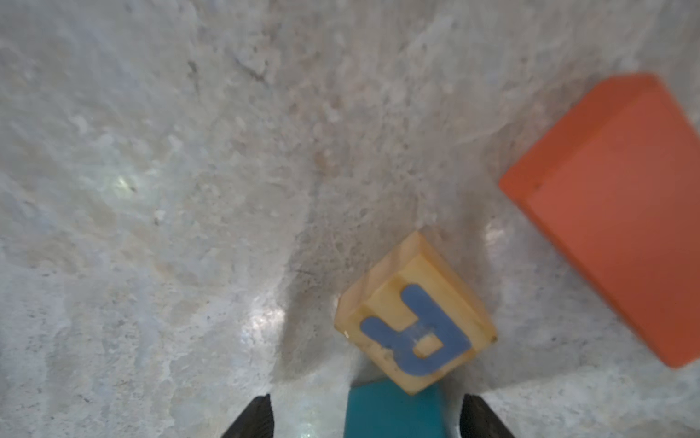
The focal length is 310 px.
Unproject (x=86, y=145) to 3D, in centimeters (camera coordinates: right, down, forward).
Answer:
(-6.8, -1.8, 8.5)

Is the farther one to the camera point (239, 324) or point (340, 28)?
point (239, 324)

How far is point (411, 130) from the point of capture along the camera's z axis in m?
0.074

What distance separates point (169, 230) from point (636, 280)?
116 mm

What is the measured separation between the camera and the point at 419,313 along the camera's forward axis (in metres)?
0.073

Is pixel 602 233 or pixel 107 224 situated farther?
pixel 107 224

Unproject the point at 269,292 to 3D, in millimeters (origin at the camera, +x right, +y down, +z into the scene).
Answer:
(-24, 21, 94)

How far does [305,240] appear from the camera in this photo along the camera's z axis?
0.087m

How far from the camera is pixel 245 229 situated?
8.8 cm

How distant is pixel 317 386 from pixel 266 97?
0.280 ft

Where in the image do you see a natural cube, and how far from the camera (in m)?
(414,318), 0.073 m

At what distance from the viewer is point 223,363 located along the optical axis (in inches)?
4.15

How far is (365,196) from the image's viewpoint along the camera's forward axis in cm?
8.1

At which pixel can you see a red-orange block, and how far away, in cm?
(651, 222), 5.9 cm

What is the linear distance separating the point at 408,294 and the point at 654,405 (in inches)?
3.70

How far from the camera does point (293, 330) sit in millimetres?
97

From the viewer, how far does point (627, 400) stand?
91 mm

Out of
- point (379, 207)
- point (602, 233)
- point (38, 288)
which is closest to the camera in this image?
point (602, 233)

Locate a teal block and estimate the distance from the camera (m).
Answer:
(393,437), 0.082 m

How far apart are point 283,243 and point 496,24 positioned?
0.070 m
